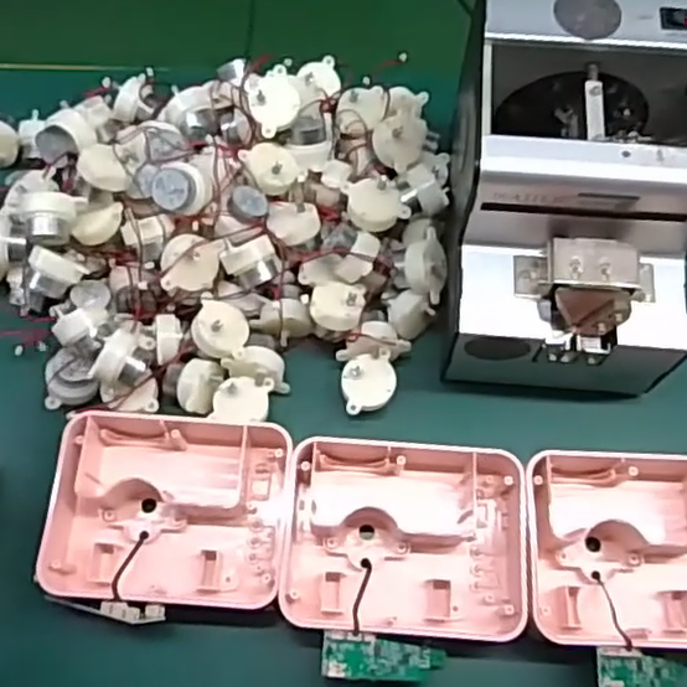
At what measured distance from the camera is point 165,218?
18.27 inches

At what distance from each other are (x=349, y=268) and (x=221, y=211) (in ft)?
0.281

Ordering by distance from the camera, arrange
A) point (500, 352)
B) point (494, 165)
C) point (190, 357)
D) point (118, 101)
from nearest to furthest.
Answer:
1. point (494, 165)
2. point (500, 352)
3. point (190, 357)
4. point (118, 101)

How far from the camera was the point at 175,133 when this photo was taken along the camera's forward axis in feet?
1.626

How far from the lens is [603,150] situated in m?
0.377

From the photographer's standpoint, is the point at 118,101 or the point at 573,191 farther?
the point at 118,101

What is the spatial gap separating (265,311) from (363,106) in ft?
0.502

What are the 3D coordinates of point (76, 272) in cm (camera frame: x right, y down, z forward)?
(-16.1, -4.3, 46.7)

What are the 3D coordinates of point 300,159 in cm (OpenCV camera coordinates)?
(-2.7, -11.7, 49.2)

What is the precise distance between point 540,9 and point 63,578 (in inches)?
15.70

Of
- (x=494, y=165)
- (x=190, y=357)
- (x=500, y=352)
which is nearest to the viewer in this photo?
(x=494, y=165)

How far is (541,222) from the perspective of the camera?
42.5 cm

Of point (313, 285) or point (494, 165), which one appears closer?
point (494, 165)

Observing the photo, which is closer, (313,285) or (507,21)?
(507,21)

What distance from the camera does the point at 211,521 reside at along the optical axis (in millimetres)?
448

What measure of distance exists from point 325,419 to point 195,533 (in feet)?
0.340

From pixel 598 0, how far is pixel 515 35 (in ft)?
0.160

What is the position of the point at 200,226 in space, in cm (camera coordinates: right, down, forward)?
(-8.6, -7.0, 46.5)

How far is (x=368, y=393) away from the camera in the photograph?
0.457 m

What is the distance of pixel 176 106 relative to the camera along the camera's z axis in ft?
1.628

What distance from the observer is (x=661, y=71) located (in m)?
0.414

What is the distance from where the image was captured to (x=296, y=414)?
48.4 cm

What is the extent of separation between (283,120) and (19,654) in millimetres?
357
